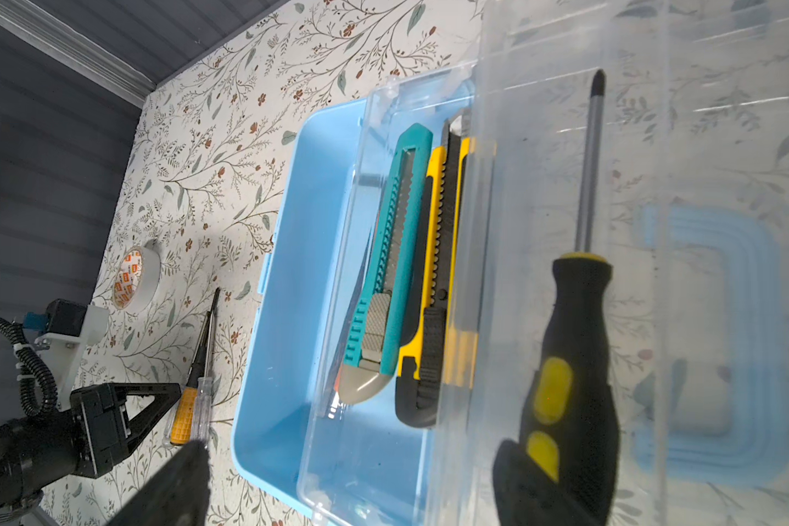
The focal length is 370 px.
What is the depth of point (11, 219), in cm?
62.0
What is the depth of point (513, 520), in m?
0.084
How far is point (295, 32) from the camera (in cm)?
49.7
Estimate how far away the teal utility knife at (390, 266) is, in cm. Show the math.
Real span ≈ 15.5 cm
Opposite edges: (360, 402), (421, 126)
Span in the image = √((421 - 360)² + (402 - 126)²) = 283 px
Distance from the camera = focal length · real span / span in the image = 370 · 15.5 / 283 = 20.3 cm
